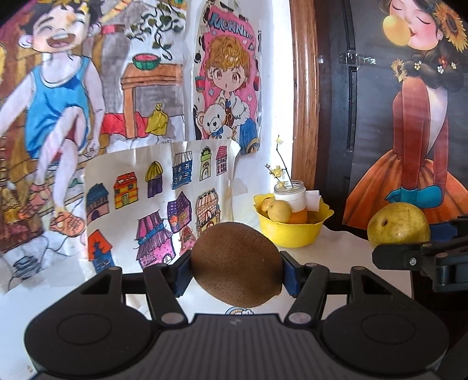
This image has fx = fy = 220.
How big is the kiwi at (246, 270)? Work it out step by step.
Real size ≈ 5.9 cm
Opposite edges: (197, 240), (280, 291)
Size in the image = sqrt((280 - 197)^2 + (291 - 240)^2) = 97 px
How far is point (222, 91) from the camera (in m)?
0.42
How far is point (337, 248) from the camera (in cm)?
55.1
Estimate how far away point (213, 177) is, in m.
0.45
